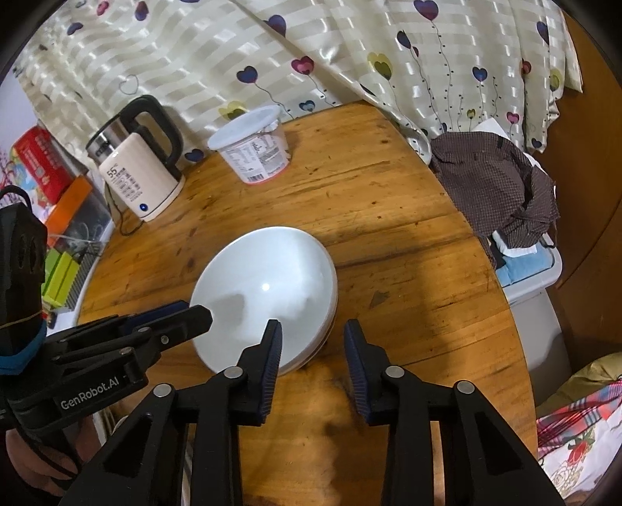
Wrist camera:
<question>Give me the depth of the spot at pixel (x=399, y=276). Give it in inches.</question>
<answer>7.5 inches</answer>
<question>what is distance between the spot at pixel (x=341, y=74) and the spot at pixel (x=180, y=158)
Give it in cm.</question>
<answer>42.2 centimetres</answer>
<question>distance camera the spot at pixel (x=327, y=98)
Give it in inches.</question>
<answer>18.3 inches</answer>
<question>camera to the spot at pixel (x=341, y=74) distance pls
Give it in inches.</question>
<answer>13.1 inches</answer>
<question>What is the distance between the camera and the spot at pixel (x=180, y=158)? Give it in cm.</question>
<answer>49.4 centimetres</answer>
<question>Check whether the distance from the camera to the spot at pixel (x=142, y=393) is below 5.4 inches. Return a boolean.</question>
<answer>false</answer>
